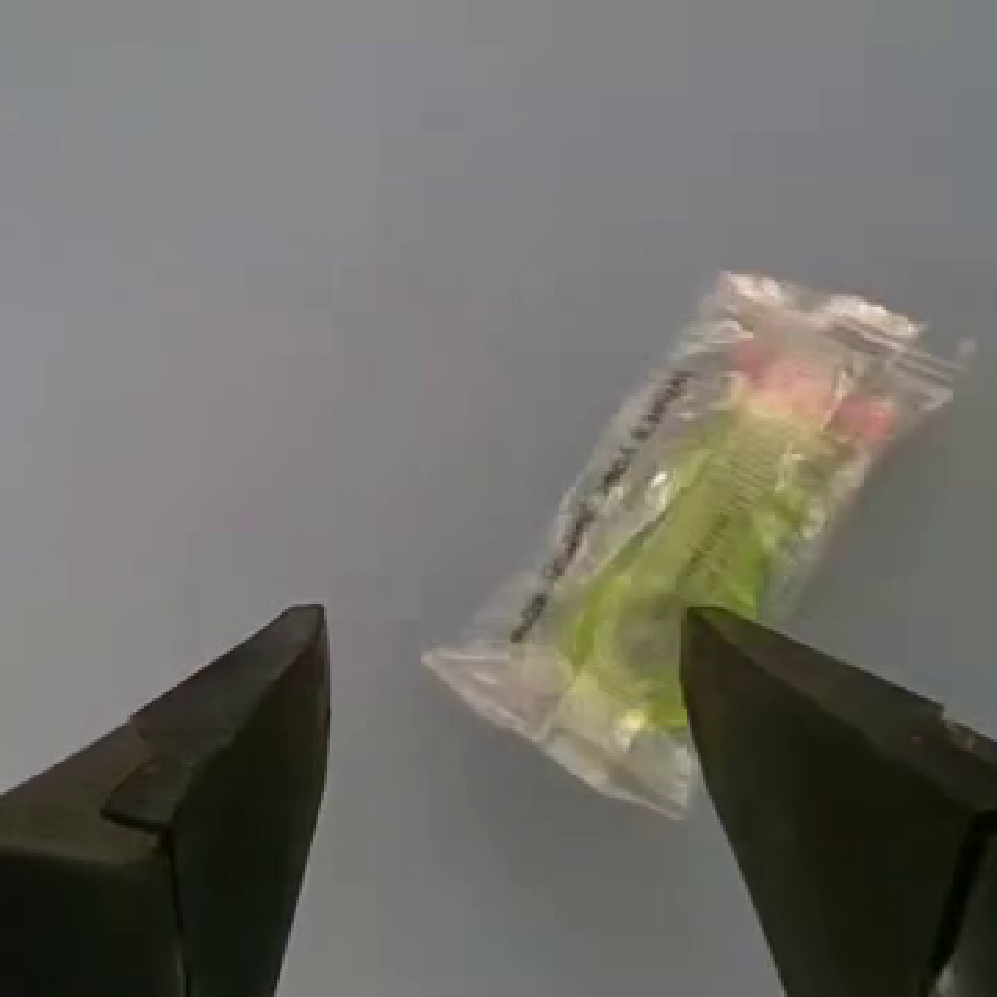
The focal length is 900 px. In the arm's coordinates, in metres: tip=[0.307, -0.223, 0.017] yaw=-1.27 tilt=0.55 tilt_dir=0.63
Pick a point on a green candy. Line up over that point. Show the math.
Green candy: pixel (685, 533)
Going straight down, the gripper lands at: (526, 665)
Error right in the image ≈ 0.022 m
Error up in the image ≈ 0.018 m
Image right, in the arm's axes = (cos(yaw), sin(yaw)) = (cos(-1.27), sin(-1.27)) = (0.296, -0.955)
Image up, in the arm's axes = (-sin(yaw), cos(yaw)) = (0.955, 0.296)
Move = error right * image right + error up * image up = 0.022 * (0.296, -0.955) + 0.018 * (0.955, 0.296) = (0.024, -0.016) m
Goal = tip + move = (0.307, -0.223) + (0.024, -0.016) = (0.331, -0.239) m
Length of the move = sqrt(0.024^2 + (-0.016)^2) = 0.029 m
Lined up before moving (within 0.02 m)? 0.029 >= 0.02, so no
